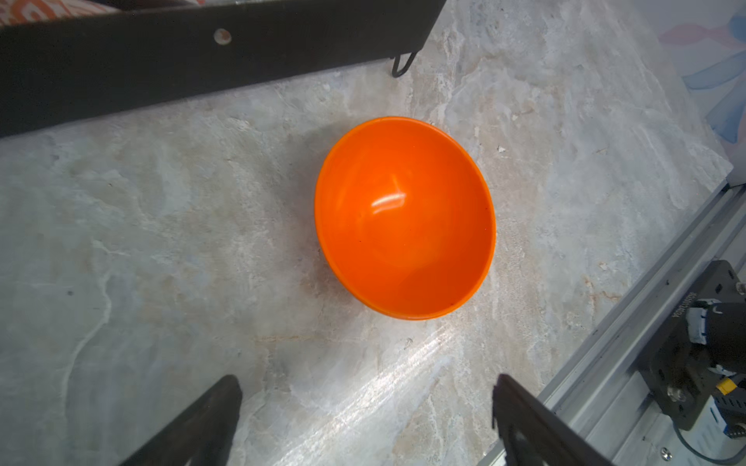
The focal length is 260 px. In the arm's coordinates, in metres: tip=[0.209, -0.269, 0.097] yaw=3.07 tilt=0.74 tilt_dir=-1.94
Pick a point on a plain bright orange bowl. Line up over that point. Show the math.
Plain bright orange bowl: pixel (405, 218)
Where the gripper would land: (330, 350)
Gap right in the image ~ 0.049 m
Gap up in the image ~ 0.085 m
Image right, in the arm's axes = (cos(yaw), sin(yaw)) = (cos(3.07), sin(3.07)) = (-0.997, 0.072)
Image up, in the arm's axes = (-sin(yaw), cos(yaw)) = (-0.072, -0.997)
Move = gap right * image right + gap up * image up = 0.049 * (-0.997, 0.072) + 0.085 * (-0.072, -0.997) = (-0.055, -0.081) m
Goal = tip + move = (0.209, -0.269) + (-0.055, -0.081) = (0.154, -0.350) m
Length of the move = sqrt((-0.055)**2 + (-0.081)**2) = 0.098 m
Lined up already (within 0.02 m)? 0.098 >= 0.02, so no
